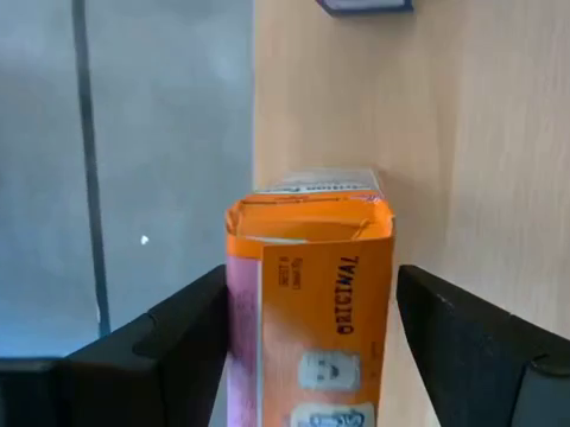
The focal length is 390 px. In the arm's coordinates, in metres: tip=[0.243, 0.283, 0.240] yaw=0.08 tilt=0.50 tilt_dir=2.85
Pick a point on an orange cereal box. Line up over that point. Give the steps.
Orange cereal box: at (314, 320)
Spot straight below the gripper: (321, 283)
Error right in the picture ≈ 0.009 m
Error up in the picture ≈ 0.002 m
Picture right, in the arm's axes = (cos(yaw), sin(yaw)) = (cos(0.08), sin(0.08)) = (0.997, 0.080)
Picture up, in the arm's axes = (-sin(yaw), cos(yaw)) = (-0.080, 0.997)
Move = error right × picture right + error up × picture up = 0.009 × (0.997, 0.080) + 0.002 × (-0.080, 0.997) = (0.009, 0.003) m
Target = tip + move = (0.243, 0.283) + (0.009, 0.003) = (0.252, 0.286) m
Length of the move = √(0.009² + 0.003²) = 0.009 m
Lined up to begin with (within 0.02 m)? 0.009 < 0.02, so yes
